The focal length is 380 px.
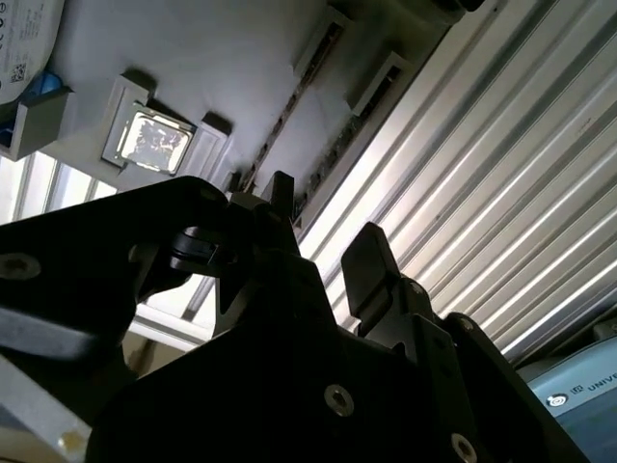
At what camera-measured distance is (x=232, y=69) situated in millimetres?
208

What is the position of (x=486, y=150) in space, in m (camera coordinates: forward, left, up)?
(0.239, -0.113, 0.050)

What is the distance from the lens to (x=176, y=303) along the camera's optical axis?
1.006 feet

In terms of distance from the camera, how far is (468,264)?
0.941 ft

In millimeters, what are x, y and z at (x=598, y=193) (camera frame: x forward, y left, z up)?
(255, -197, 25)

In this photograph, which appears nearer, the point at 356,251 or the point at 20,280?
the point at 20,280

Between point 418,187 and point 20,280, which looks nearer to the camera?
point 20,280

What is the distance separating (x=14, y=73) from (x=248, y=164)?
0.121 meters

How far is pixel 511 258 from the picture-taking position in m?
0.284

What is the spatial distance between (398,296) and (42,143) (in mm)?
213

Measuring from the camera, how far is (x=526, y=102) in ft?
0.734

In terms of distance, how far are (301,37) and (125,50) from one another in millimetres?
94

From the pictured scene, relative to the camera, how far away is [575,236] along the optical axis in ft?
0.898

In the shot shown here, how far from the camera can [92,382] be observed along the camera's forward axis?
61 millimetres

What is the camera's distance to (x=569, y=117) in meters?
0.228

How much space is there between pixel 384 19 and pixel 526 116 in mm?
106

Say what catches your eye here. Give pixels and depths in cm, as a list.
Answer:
- bench (500,194): 25.6 cm

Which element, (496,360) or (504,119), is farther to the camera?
(504,119)
